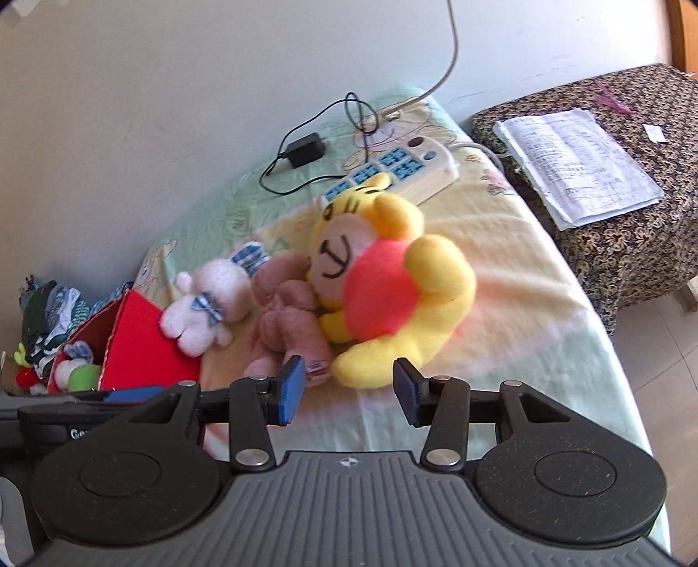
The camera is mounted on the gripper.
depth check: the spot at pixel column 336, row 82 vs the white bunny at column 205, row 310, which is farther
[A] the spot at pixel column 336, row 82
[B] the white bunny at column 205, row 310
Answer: [A] the spot at pixel column 336, row 82
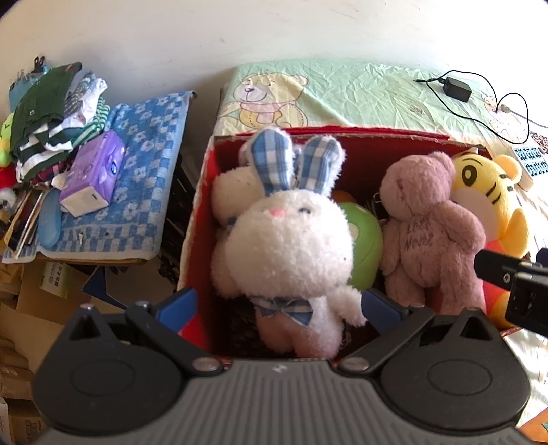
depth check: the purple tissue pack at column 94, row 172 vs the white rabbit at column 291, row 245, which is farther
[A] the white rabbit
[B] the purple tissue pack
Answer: [B] the purple tissue pack
